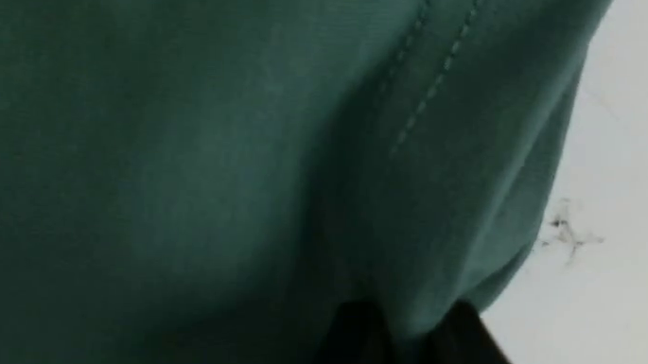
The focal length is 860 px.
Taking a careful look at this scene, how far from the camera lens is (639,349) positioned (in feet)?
0.54

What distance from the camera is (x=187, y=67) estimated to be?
0.13 metres

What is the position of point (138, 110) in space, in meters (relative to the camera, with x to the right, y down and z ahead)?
(-0.028, -0.011, 0.130)

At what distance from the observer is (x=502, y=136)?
0.407 ft

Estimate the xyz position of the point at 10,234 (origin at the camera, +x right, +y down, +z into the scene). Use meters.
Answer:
(-0.049, 0.008, 0.140)

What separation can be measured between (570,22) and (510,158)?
0.02 meters

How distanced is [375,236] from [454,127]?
0.065 ft

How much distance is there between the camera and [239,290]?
138 millimetres

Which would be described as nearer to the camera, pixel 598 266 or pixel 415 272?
pixel 415 272

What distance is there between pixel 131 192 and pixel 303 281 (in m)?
0.03

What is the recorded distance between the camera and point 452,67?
123 mm

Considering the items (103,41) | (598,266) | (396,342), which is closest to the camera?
(396,342)

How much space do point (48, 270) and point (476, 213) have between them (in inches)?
2.71

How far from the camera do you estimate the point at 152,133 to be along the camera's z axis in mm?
130

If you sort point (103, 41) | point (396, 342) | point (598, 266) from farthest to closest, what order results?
point (598, 266) > point (103, 41) > point (396, 342)

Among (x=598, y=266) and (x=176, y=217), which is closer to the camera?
(x=176, y=217)

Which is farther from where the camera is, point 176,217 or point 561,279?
point 561,279

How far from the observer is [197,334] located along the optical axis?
5.65 inches

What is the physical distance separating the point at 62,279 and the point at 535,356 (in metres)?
0.09

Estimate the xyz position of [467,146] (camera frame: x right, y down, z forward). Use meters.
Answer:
(0.021, -0.005, 0.124)

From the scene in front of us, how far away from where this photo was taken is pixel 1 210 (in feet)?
0.45

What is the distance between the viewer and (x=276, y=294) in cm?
13.8
